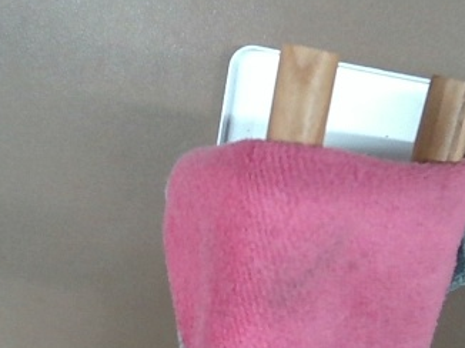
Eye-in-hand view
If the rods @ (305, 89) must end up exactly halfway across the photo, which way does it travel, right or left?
left
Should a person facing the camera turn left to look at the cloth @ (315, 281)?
yes
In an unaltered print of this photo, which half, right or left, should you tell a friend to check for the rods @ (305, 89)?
right
